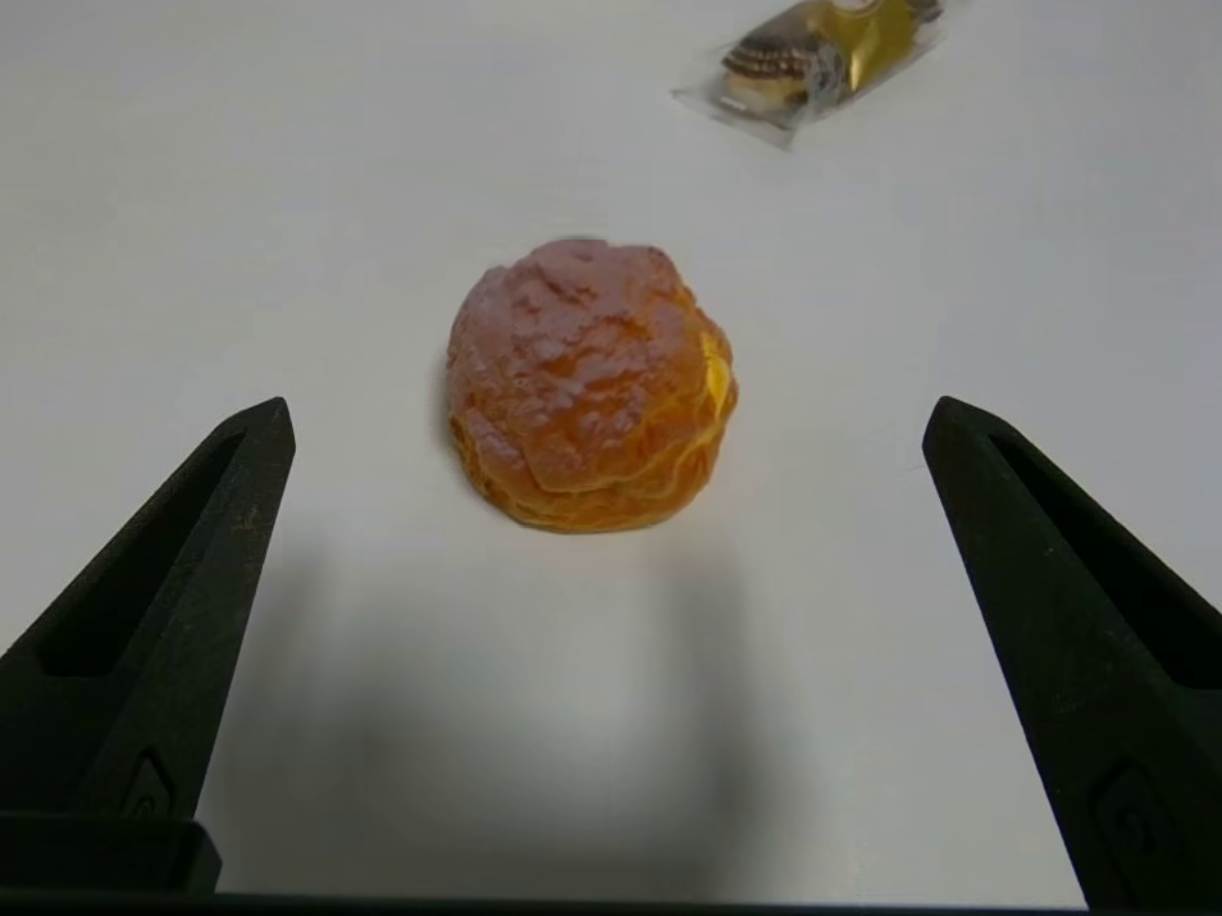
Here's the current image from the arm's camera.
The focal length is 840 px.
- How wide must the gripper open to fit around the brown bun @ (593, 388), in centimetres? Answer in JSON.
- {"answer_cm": 7.0}
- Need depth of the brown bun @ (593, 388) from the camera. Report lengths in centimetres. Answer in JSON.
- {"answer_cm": 18.1}
